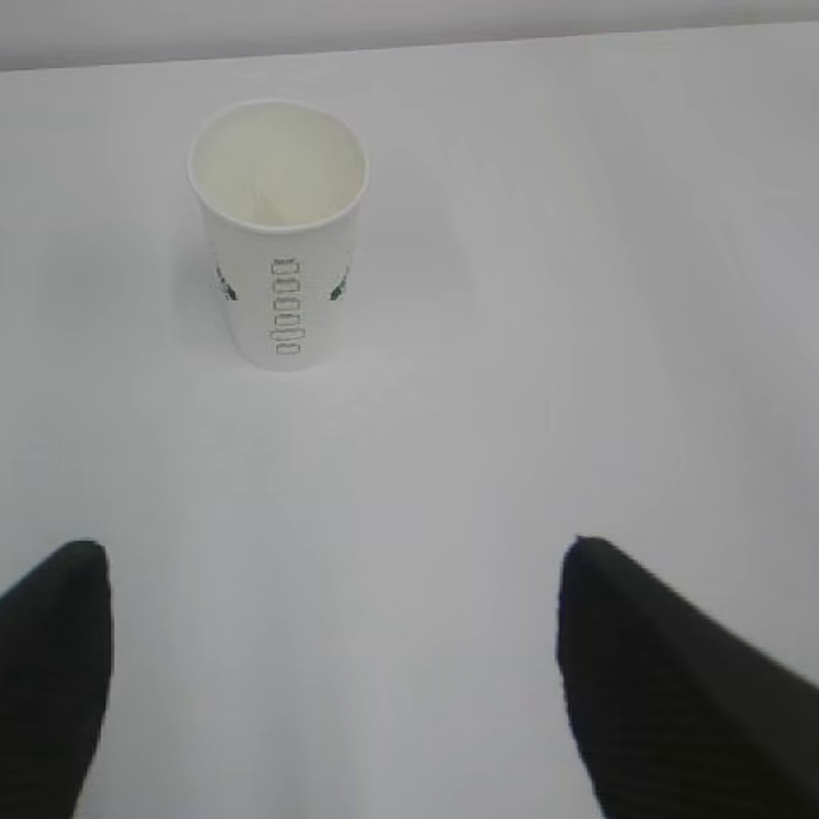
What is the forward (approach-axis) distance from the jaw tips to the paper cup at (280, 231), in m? Approximately 0.25 m
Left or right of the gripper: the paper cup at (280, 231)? Left
